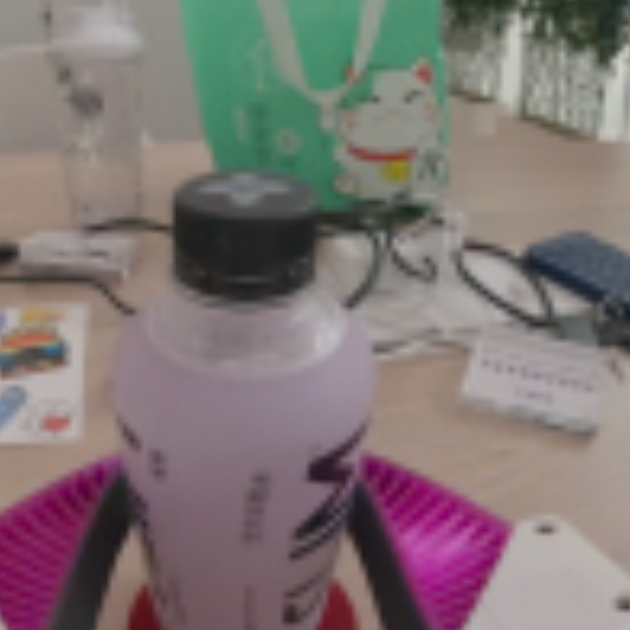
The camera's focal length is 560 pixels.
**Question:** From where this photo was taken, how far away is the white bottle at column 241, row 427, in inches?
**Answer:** The white bottle at column 241, row 427 appears at a camera distance of 3.7 inches.

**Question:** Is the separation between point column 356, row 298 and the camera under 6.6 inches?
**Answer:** no

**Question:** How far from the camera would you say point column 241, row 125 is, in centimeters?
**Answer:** The estimated depth of point column 241, row 125 from the camera is 51.3 centimeters.

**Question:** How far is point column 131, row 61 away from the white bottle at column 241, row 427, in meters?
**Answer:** The real-world distance between point column 131, row 61 and the white bottle at column 241, row 427 is approximately 0.442 meters.

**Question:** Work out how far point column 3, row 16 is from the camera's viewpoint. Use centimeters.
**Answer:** Point column 3, row 16 is at a depth of 215.0 centimeters.

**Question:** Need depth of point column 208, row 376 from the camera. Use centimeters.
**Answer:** Point column 208, row 376 sits 9.5 centimeters from the camera.

